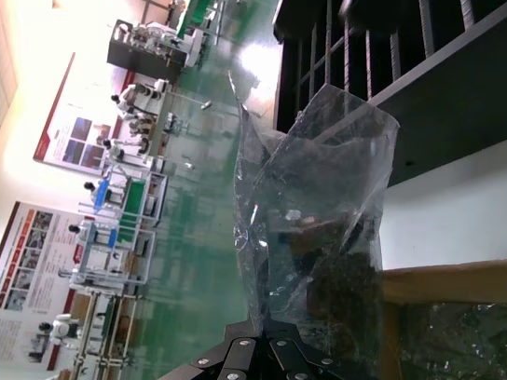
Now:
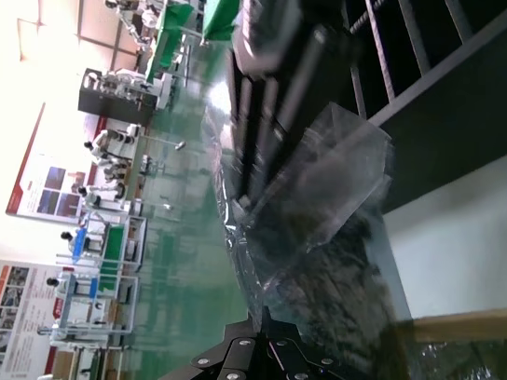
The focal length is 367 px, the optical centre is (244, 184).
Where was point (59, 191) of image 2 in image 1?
[84, 142]
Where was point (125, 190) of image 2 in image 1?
[148, 145]
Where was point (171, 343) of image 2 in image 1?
[183, 298]
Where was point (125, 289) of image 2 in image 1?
[142, 242]
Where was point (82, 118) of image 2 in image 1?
[110, 71]
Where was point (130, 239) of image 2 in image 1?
[149, 195]
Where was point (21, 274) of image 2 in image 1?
[45, 219]
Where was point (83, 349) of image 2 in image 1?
[99, 294]
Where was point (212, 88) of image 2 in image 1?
[243, 49]
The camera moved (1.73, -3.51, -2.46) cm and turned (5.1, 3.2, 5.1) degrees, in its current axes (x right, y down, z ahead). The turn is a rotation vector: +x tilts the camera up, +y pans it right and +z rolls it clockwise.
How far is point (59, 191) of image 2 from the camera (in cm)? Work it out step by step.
Match in image 1: (84, 142)
Lens distortion: small
With the camera's turn undone = (84, 142) rotated by (-5.1, -3.2, -5.1) degrees = (58, 190)
Shift in x = 58 - 59 = -1 px, too small to triangulate
Estimated depth ~ 721.1 cm
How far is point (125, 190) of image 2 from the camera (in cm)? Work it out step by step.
Match in image 1: (148, 145)
Lens distortion: small
With the camera's turn undone = (148, 145) rotated by (-5.1, -3.2, -5.1) degrees = (125, 187)
Shift in y = 187 - 190 = -3 px, too small to triangulate
Estimated depth ~ 510.3 cm
